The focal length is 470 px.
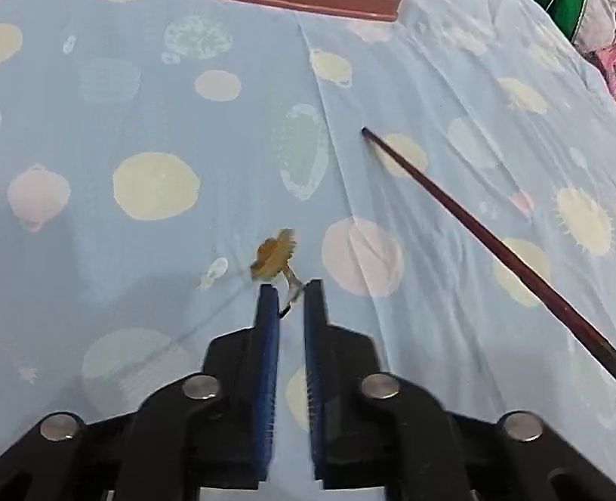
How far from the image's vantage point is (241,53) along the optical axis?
1.002ft

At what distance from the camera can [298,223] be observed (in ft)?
0.807

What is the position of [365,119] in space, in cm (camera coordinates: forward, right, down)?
(30.0, 3.9, -8.7)

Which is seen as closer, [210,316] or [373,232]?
[210,316]

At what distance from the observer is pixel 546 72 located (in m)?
0.424

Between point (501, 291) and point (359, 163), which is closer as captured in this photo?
point (501, 291)

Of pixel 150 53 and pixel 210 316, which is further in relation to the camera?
pixel 150 53

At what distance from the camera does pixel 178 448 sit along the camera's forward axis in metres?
0.069

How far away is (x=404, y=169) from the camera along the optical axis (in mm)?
285

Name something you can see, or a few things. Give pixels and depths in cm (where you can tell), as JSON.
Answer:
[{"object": "flower-shaped bowl", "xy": [276, 255], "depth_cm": 23.2}, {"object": "blue planet-print cloth", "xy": [109, 78], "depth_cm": 26.2}, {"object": "chopstick", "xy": [478, 230]}]

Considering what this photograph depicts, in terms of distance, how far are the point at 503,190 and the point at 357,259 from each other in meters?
0.131

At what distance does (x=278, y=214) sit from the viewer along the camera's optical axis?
0.246m

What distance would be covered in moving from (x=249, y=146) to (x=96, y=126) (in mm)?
92

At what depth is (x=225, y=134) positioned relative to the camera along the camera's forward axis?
0.263 m

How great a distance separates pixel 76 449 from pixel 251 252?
167 mm

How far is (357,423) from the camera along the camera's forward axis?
0.269ft

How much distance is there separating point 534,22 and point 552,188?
328 millimetres

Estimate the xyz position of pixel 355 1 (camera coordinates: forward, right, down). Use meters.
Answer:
(0.371, 0.045, -0.220)
